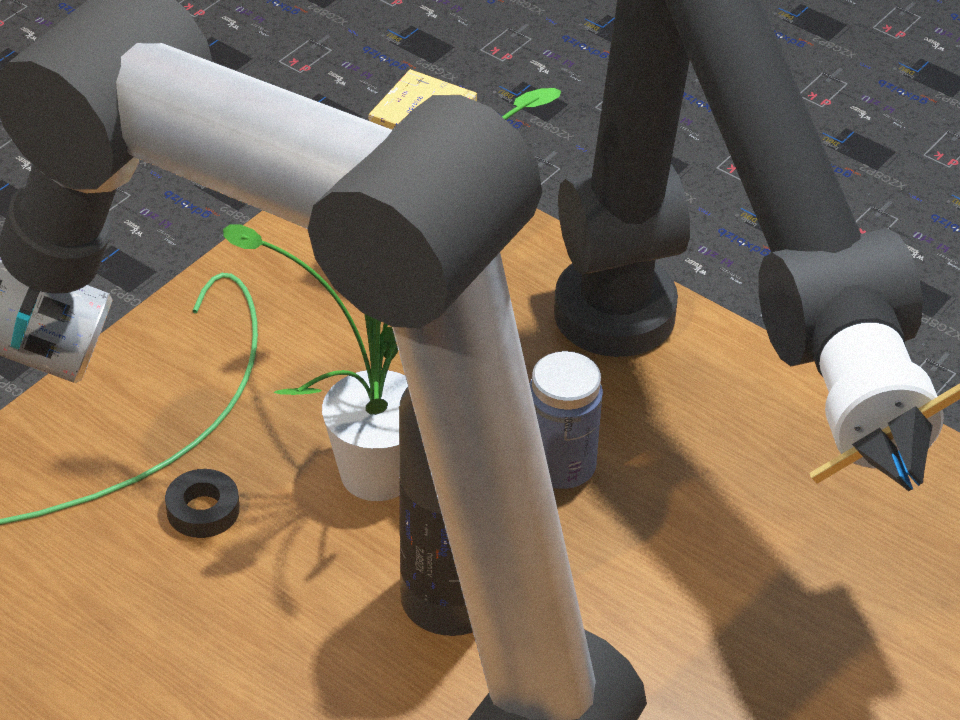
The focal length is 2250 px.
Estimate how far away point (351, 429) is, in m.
1.94
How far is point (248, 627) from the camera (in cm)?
189.8
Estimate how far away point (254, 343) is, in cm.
212.9
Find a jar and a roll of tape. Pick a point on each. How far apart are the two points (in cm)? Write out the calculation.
Jar: at (568, 415), depth ≈ 194.1 cm
Roll of tape: at (204, 518), depth ≈ 195.7 cm
Offset in the image plane ≈ 32.8 cm
Depth offset = 195.7 − 194.1 = 1.6 cm
Total distance = √(offset in the image plane² + depth offset²) = √(32.8² + 1.6²) = 32.8 cm
